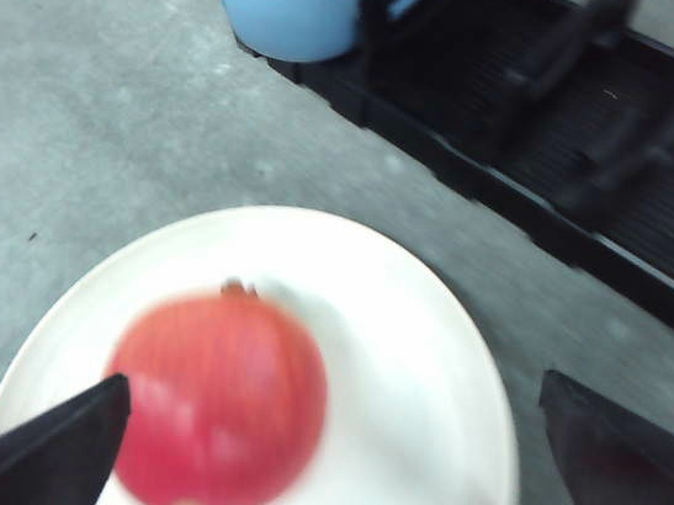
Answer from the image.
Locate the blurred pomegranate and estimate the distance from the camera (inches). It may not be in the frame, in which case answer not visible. (219,404), 6.4in
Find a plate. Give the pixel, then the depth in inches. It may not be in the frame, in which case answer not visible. (447,371), 8.4in
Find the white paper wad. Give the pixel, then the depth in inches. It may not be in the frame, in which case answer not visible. not visible
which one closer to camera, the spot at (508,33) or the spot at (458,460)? the spot at (458,460)
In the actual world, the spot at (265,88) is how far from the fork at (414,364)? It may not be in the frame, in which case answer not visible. not visible
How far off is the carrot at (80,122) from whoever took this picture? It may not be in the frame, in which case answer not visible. not visible
